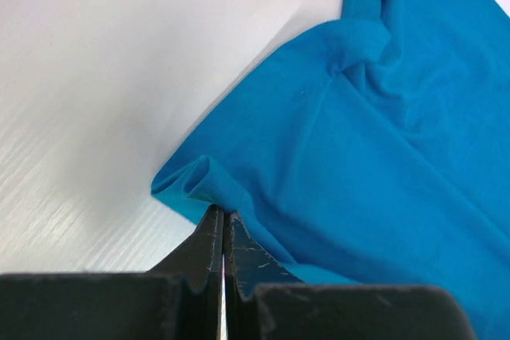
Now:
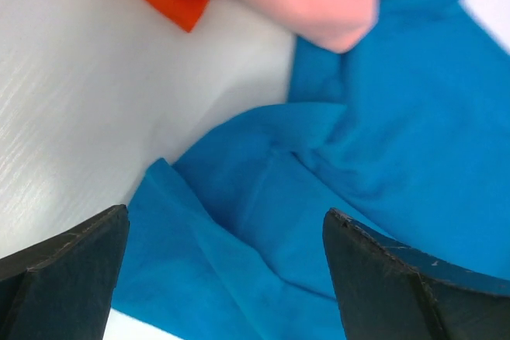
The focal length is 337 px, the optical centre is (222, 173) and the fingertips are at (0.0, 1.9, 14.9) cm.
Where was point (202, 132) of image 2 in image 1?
[273, 48]
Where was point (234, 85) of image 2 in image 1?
[298, 12]
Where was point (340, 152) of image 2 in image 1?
[388, 77]
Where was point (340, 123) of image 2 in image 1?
[388, 48]
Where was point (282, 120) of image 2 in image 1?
[345, 32]
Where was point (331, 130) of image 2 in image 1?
[382, 51]
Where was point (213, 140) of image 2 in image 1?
[283, 54]
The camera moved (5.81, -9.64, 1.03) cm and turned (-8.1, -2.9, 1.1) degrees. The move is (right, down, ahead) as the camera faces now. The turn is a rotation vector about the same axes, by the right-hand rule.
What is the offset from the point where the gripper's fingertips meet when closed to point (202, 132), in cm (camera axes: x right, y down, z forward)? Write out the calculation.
Match in image 1: (273, 48)
Lens distortion: small
Without the rotation = (273, 48) rotated by (8.1, 2.9, -1.1) degrees = (292, -12)
Shift in y = -12 - 132 = -144 px
Pixels from centre = -12 - 173 = -185 px
Depth = (focal length * move down - pixels from centre * move ahead) / shift = (337 * (-9.64) - (-185) * 1.03) / (-144) = (-3248.68 - (-190.55)) / (-144) = -3058.13 / (-144) = 21.2 cm
Right of the camera = (x - centre x) * depth / focal length = (202 - 222) * 21.2 / 337 = -1.3 cm
Down from the camera = (y - centre y) * depth / focal length = (132 - 173) * 21.2 / 337 = -2.6 cm
Offset = (right, down, depth) - fingertips = (-1.3, -2.6, 21.2) - (0.0, 1.9, 14.9) = (-1.3, -4.5, 6.3) cm
Is that point where the fingertips would close? no
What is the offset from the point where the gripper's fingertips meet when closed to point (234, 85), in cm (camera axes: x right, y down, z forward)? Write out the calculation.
Match in image 1: (298, 12)
Lens distortion: small
Without the rotation = (298, 12) rotated by (8.1, 2.9, -1.1) degrees = (320, -56)
Shift in y = -56 - 85 = -141 px
Pixels from centre = -56 - 173 = -229 px
Depth = (focal length * move down - pixels from centre * move ahead) / shift = (337 * (-9.64) - (-229) * 1.03) / (-141) = (-3248.68 - (-235.87)) / (-141) = -3012.81 / (-141) = 21.4 cm
Right of the camera = (x - centre x) * depth / focal length = (234 - 222) * 21.4 / 337 = 0.8 cm
Down from the camera = (y - centre y) * depth / focal length = (85 - 173) * 21.4 / 337 = -5.6 cm
Offset = (right, down, depth) - fingertips = (0.8, -5.6, 21.4) - (0.0, 1.9, 14.9) = (0.8, -7.5, 6.5) cm
Is that point where the fingertips would close? no
